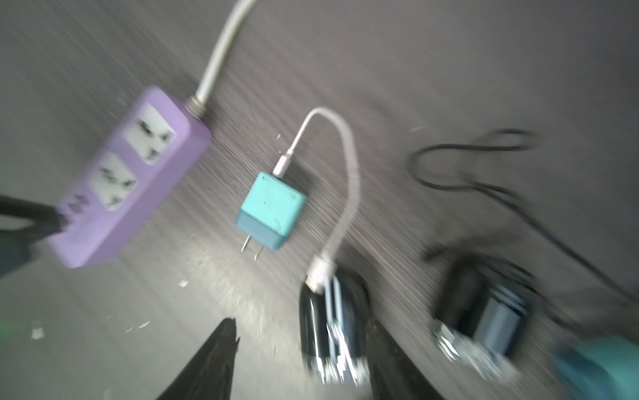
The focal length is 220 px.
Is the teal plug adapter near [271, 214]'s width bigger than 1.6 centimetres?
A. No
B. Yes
B
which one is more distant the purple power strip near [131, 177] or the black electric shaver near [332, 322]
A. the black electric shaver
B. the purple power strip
B
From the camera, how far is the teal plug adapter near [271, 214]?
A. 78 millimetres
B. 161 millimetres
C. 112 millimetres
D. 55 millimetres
B
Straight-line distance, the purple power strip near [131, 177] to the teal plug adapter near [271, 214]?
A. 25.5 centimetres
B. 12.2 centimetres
B
